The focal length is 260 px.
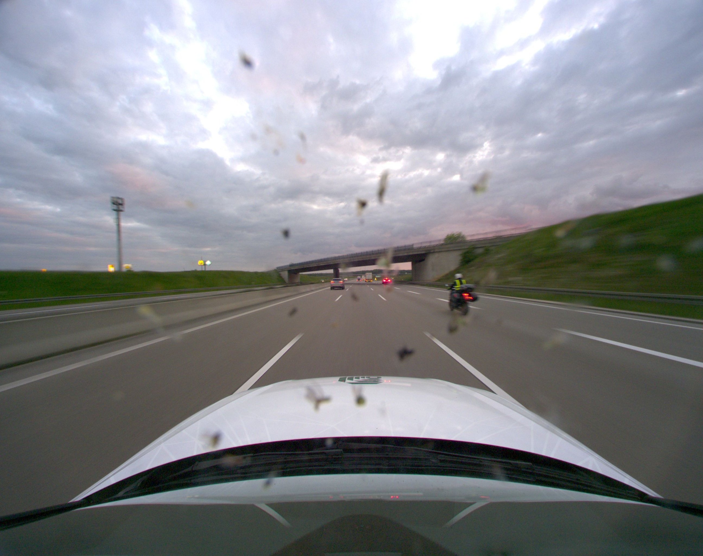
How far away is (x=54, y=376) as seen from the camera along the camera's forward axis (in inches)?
163

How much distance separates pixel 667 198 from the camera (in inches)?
781

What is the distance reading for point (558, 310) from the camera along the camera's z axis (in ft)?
36.1

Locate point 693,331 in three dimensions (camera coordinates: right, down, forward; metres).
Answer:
(8.59, 1.38, 6.69)

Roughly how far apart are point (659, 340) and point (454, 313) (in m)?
5.32

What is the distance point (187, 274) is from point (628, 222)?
63170 millimetres

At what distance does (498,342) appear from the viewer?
19.4 ft

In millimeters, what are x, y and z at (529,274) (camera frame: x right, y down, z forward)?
(15516, -159, 23566)

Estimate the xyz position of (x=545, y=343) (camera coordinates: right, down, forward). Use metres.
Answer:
(4.12, 1.45, 5.75)

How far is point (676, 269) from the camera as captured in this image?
42.8ft

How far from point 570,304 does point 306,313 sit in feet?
41.9

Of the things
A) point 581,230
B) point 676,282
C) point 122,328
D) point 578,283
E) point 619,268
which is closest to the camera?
point 122,328

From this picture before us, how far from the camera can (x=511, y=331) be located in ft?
23.4

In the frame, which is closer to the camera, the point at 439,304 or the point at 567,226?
the point at 439,304

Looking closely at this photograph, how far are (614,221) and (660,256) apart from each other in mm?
8886

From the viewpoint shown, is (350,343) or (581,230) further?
(581,230)

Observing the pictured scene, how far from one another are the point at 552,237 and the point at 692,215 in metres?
11.5

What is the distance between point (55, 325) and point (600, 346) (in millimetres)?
11674

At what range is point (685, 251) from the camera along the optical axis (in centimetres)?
1348

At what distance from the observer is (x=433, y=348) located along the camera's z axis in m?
5.60

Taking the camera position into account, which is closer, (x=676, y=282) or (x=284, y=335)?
(x=284, y=335)

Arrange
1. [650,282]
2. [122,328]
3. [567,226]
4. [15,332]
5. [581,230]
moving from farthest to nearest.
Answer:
1. [567,226]
2. [581,230]
3. [650,282]
4. [122,328]
5. [15,332]

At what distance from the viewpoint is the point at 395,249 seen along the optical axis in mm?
58968
